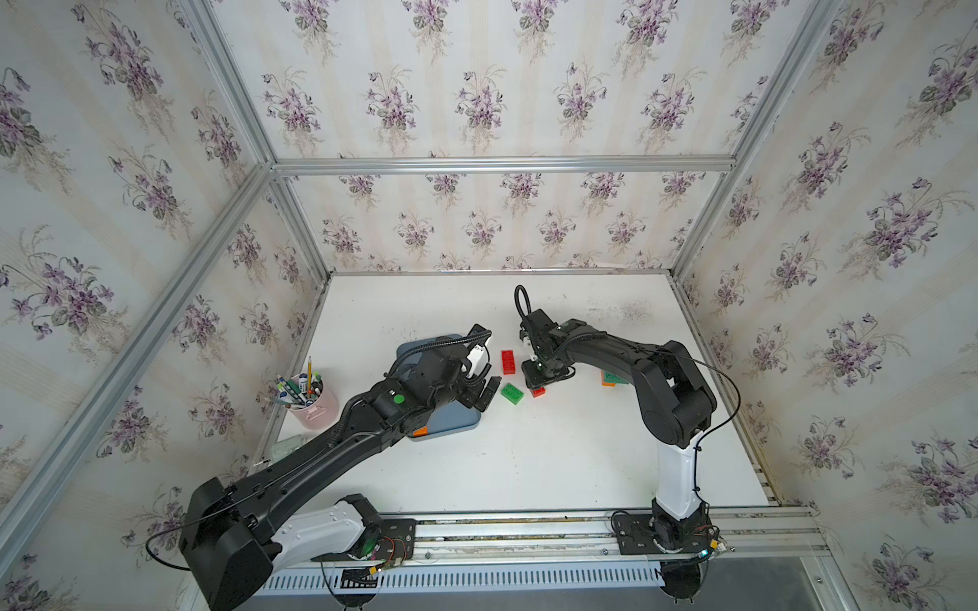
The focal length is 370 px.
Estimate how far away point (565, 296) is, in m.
1.178
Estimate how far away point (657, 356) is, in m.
0.566
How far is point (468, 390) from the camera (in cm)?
68.1
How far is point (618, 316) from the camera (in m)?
1.127
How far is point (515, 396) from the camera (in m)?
0.936
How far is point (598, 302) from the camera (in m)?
1.164
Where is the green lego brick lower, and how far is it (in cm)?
(510, 392), 94.4 cm
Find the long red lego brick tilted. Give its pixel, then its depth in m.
(508, 360), 1.007 m
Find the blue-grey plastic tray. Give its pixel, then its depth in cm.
(450, 416), 91.1 cm
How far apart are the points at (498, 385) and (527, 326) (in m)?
0.174
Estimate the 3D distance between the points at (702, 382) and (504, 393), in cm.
50.1
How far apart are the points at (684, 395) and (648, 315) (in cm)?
62.5
